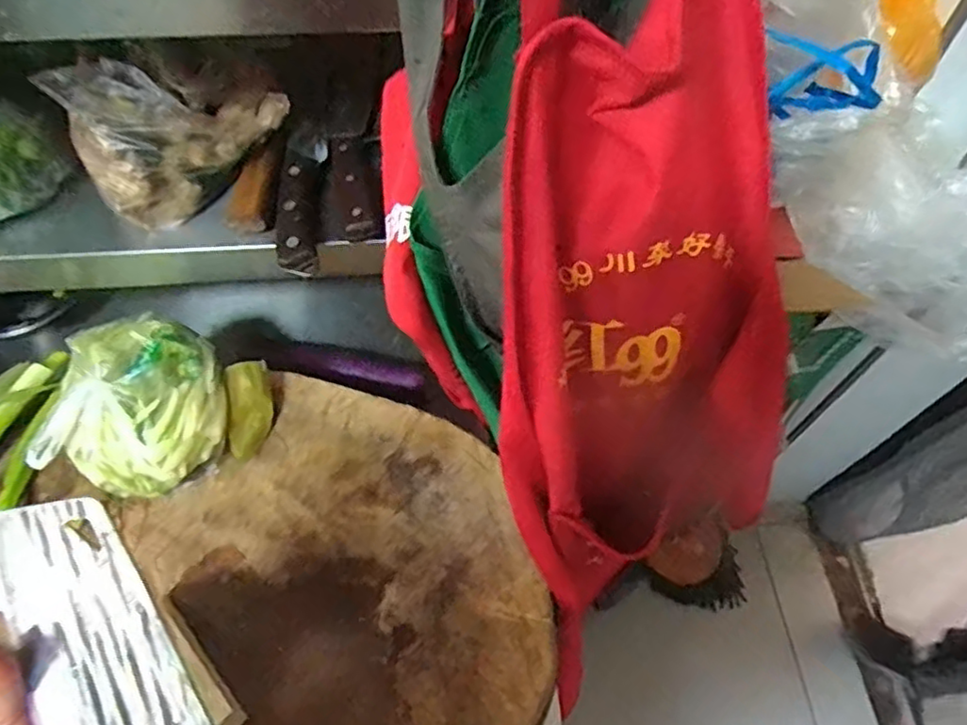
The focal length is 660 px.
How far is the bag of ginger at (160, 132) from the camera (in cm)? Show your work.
Endpoints: (29, 77), (280, 126)
Real size: about 21.3 cm
Size in the image = sqrt((280 - 29)^2 + (126 - 77)^2) = 256 px
Depth = focal length * real size / size in the image = 660 * 21.3 / 256 = 54.9 cm
